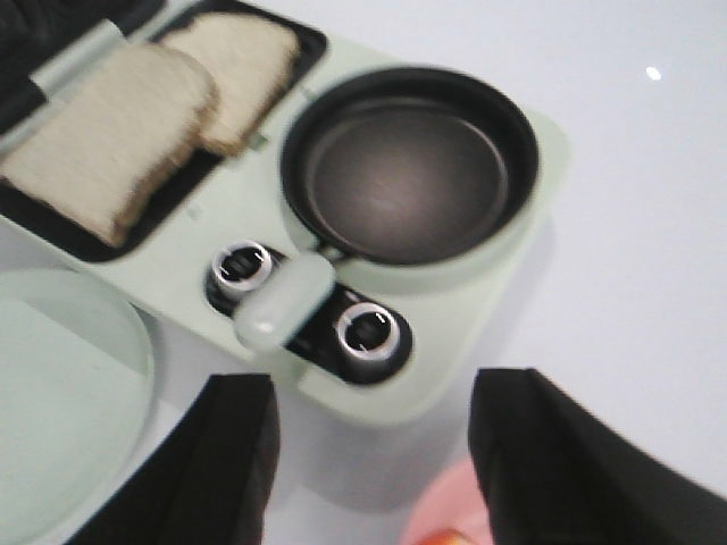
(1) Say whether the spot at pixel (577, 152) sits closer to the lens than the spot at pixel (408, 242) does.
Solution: No.
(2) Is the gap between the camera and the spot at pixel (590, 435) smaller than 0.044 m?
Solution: No.
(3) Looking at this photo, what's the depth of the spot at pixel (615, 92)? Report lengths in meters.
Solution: 0.485 m.
